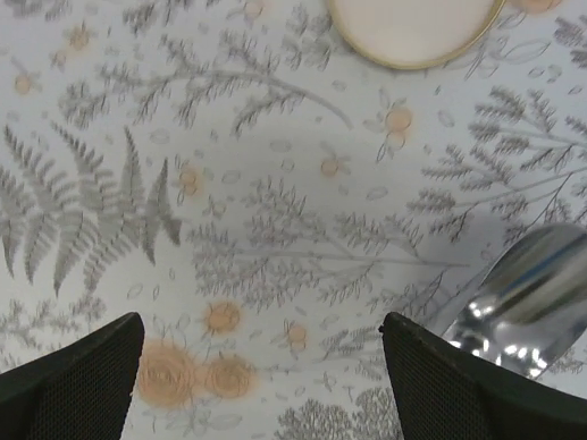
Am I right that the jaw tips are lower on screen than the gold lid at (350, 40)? yes
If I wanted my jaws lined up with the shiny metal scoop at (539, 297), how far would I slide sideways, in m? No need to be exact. 0.12 to the right
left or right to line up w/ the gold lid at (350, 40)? right
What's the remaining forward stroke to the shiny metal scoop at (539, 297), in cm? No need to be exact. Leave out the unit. 3
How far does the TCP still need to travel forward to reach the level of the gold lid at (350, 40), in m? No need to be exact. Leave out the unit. 0.15
